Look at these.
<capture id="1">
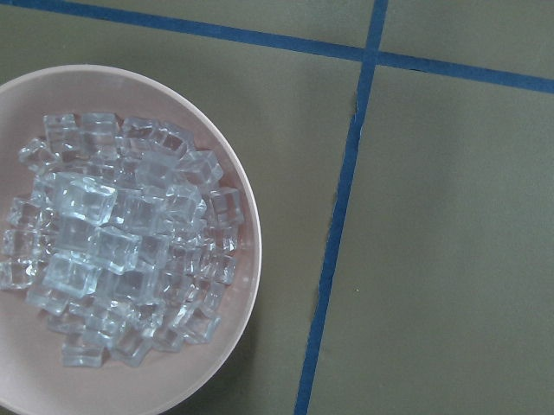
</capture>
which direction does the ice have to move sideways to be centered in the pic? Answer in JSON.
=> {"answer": "right"}
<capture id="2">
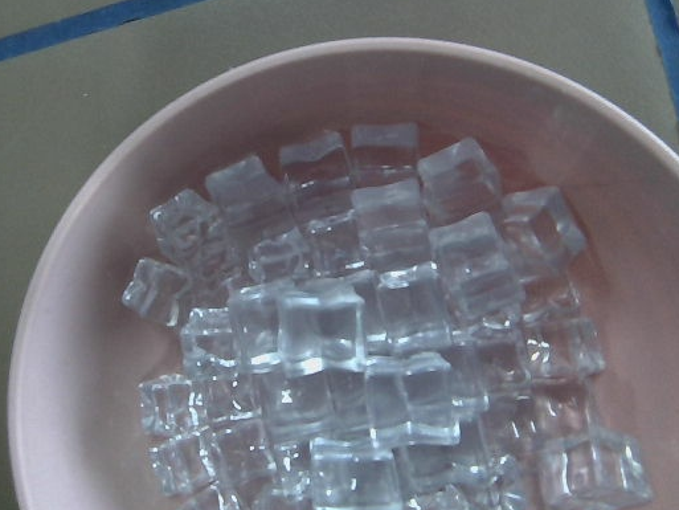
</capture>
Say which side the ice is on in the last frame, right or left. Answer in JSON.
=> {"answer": "left"}
